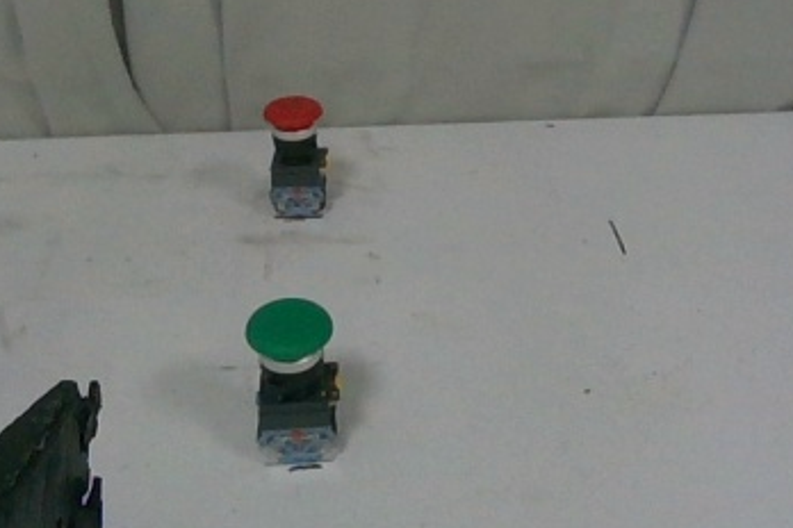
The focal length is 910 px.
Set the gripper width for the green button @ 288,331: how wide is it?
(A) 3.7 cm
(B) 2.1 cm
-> A
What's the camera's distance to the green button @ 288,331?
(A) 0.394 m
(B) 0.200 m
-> A
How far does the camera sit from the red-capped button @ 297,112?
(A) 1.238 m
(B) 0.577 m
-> B
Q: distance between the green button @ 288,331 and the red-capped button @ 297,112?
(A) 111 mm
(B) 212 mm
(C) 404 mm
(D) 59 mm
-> B
